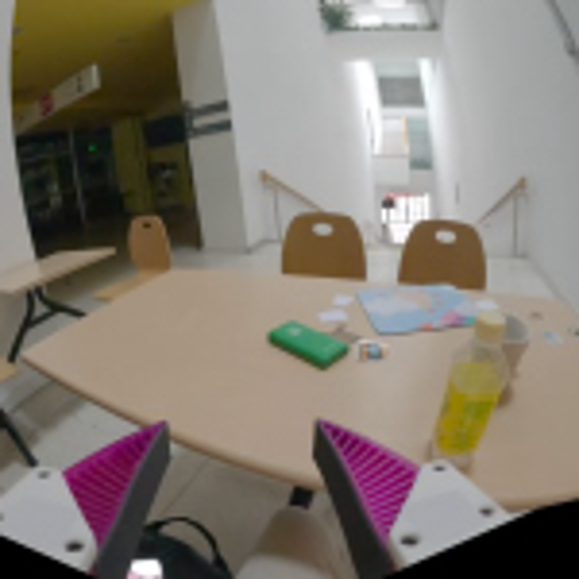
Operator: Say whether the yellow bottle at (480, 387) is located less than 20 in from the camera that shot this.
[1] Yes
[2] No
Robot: [1] Yes
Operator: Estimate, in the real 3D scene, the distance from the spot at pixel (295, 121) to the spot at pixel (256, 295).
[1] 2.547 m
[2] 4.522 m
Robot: [2] 4.522 m
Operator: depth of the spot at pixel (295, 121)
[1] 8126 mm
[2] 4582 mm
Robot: [2] 4582 mm
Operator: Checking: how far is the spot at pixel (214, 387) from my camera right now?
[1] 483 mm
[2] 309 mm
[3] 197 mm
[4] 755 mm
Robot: [1] 483 mm
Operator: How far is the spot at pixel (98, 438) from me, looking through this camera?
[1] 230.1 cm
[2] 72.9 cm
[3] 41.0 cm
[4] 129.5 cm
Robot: [4] 129.5 cm
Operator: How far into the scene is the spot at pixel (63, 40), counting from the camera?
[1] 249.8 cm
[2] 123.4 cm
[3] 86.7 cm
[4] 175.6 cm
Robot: [1] 249.8 cm
